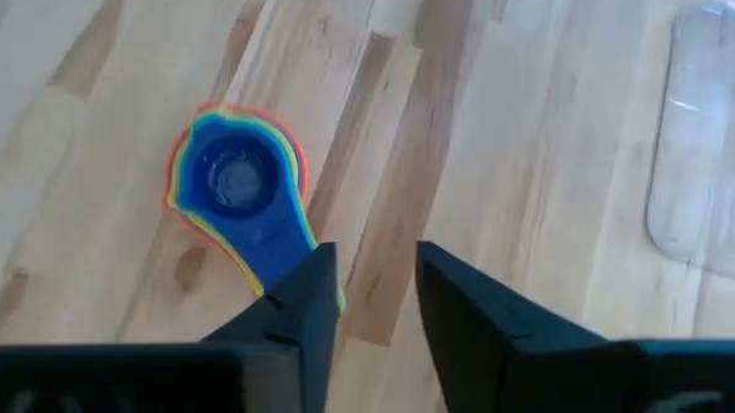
**Question:** Measured only along the gripper's pointing direction, how far away from the fingertips is the innermost near 234,182 (cm)?
**Answer:** 13.3 centimetres

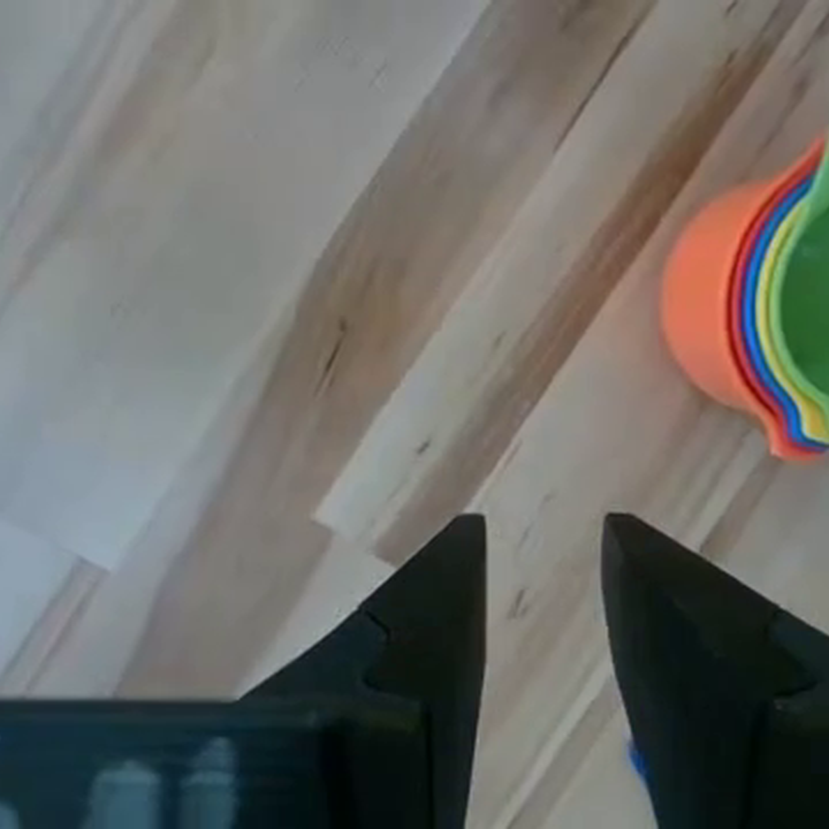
**Question:** Measured only along the gripper's pointing direction, how far away from the fingertips is the nested measuring cups near 825,312 (cm)?
**Answer:** 13.7 centimetres

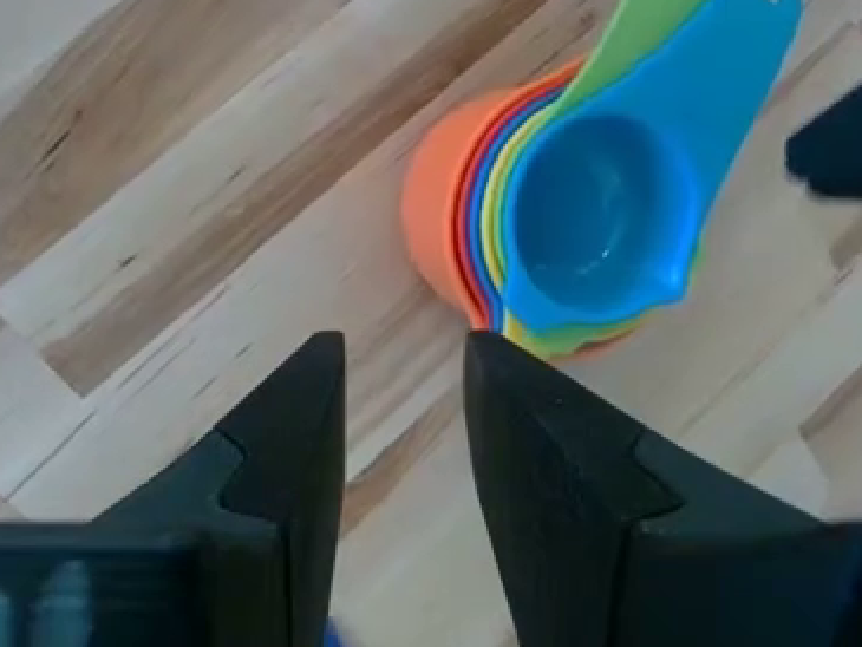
**Question:** Measured only along the gripper's pointing direction, how far away from the fingertips is the teal cup near 608,192 (cm)?
**Answer:** 13.0 centimetres

